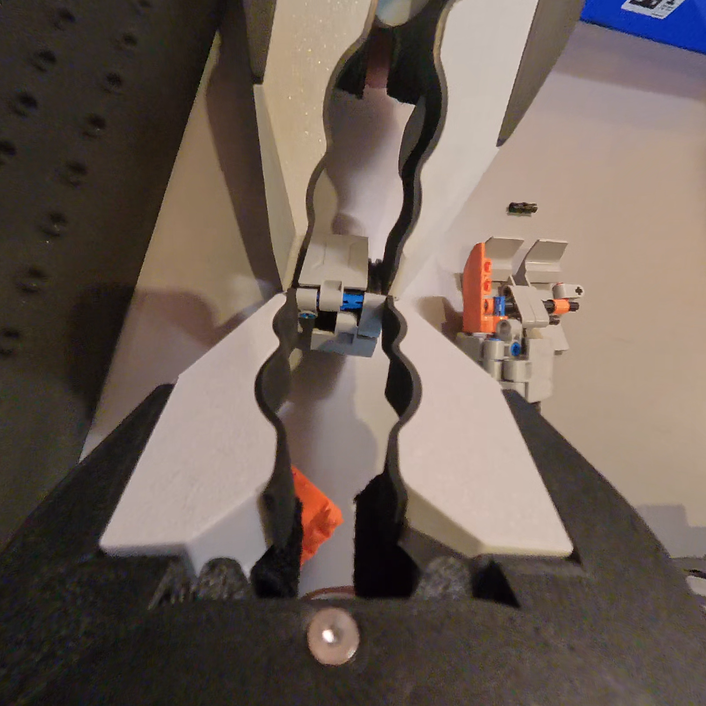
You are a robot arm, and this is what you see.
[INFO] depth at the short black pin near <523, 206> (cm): 24
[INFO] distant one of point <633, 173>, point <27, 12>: point <633, 173>
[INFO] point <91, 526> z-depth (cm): 6
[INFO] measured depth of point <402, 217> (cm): 15
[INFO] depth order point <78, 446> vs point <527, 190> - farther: point <527, 190>
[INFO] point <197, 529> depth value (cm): 6
